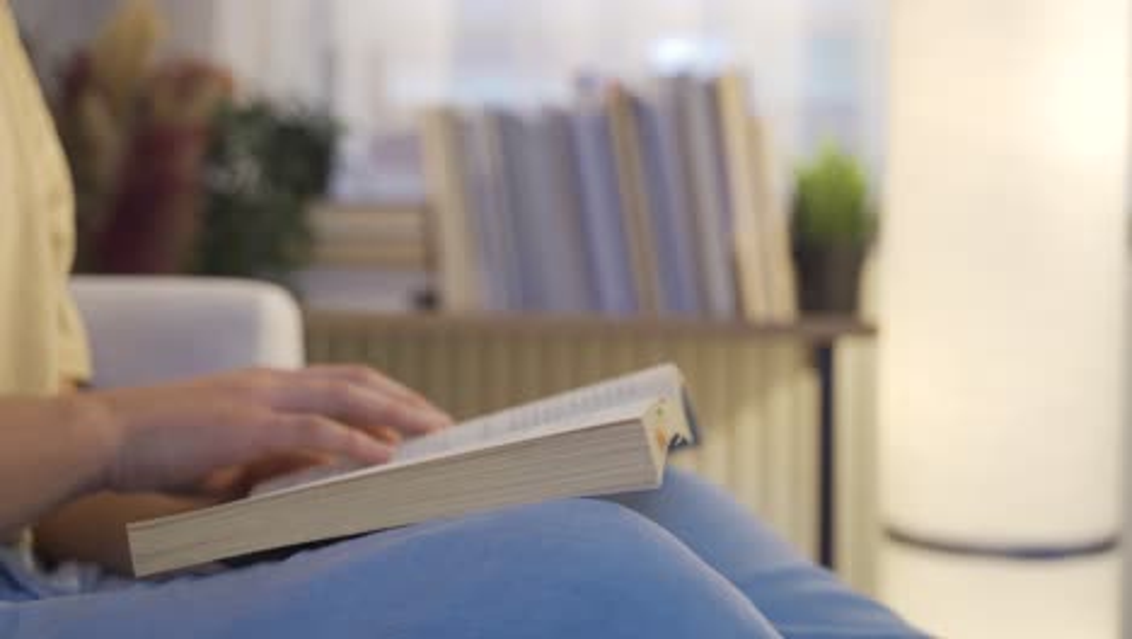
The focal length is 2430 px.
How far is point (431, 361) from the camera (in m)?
2.371
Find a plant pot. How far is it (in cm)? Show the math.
Position in the image: (830, 277)
Edges: (821, 313), (835, 245)
Span in pixels = sqrt((835 - 821)**2 + (313 - 245)**2) = 69 px
True span ~ 6.4 cm
Depth = focal length * true span / span in pixels = 2430 * 6.4 / 69 = 225.4 cm
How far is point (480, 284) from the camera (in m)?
2.195
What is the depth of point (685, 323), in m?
2.114
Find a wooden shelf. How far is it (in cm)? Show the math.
Position in the image: (605, 325)
Edges: (305, 320), (876, 330)
Span in pixels = sqrt((876 - 305)**2 + (330 - 320)**2) = 571 px
True span ~ 49.8 cm
Depth = focal length * true span / span in pixels = 2430 * 49.8 / 571 = 211.9 cm
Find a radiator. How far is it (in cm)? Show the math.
Position in the image: (574, 354)
Edges: (313, 315), (816, 432)
Span in pixels = sqrt((816 - 313)**2 + (432 - 315)**2) = 516 px
True span ~ 50.3 cm
Depth = focal length * true span / span in pixels = 2430 * 50.3 / 516 = 236.9 cm
